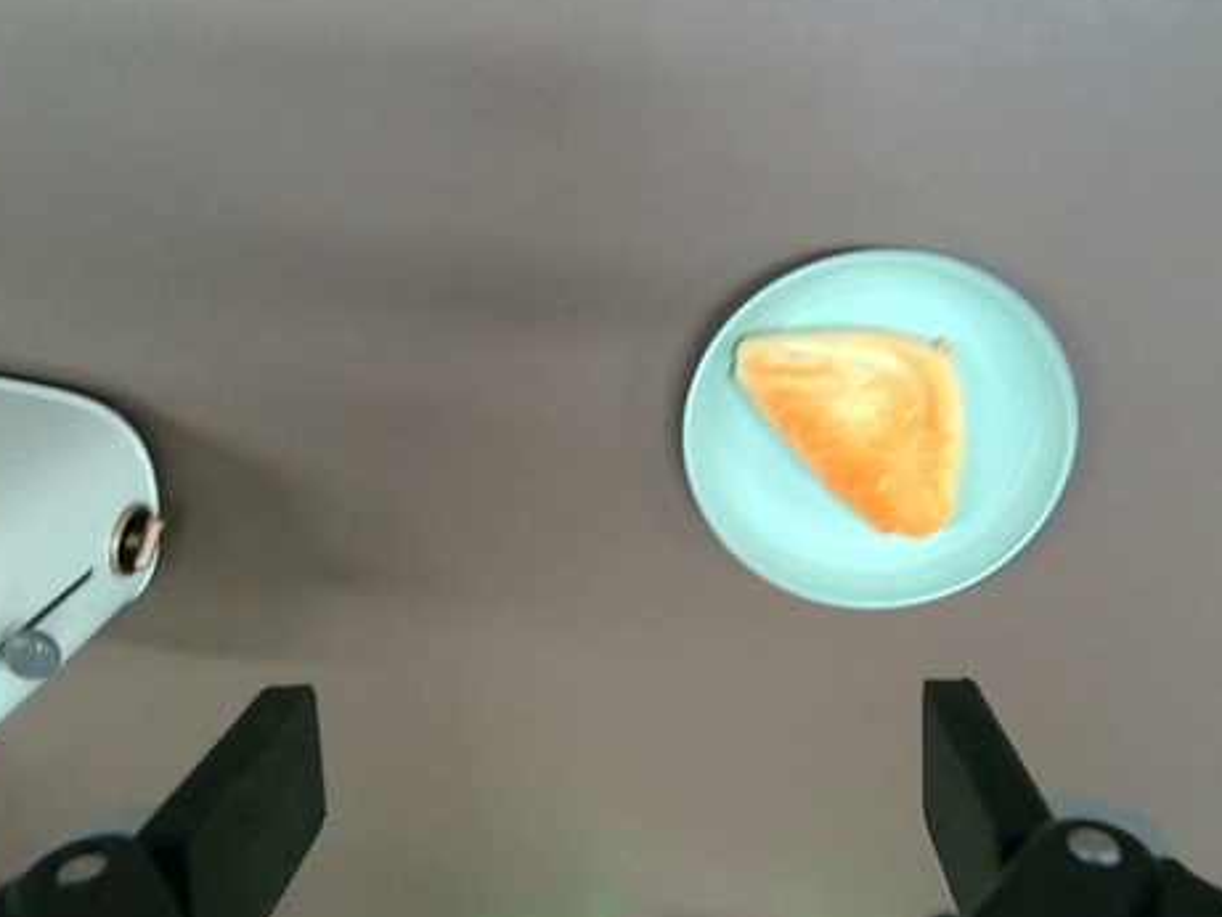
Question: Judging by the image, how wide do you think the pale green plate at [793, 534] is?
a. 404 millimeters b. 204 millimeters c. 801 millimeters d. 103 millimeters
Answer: b

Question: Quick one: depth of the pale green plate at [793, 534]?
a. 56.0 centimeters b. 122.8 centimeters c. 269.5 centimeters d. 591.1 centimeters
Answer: a

